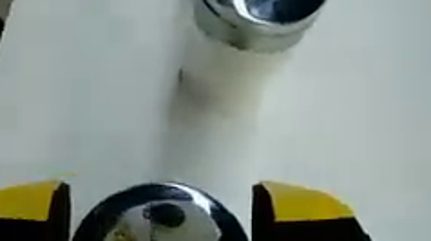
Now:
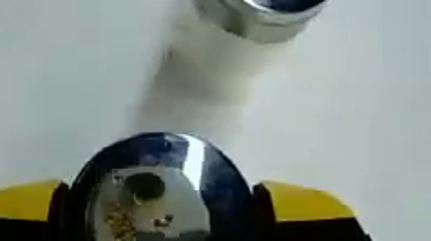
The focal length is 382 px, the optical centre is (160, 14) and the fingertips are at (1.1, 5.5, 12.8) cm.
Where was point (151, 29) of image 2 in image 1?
[156, 58]
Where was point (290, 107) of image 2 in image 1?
[303, 115]
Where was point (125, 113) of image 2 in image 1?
[141, 134]
